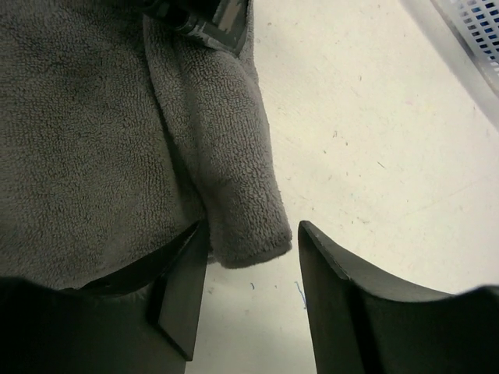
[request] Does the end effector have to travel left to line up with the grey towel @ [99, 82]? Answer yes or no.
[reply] yes
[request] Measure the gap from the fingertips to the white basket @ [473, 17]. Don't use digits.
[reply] thirty-seven centimetres
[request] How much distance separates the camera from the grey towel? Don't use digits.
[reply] fifteen centimetres
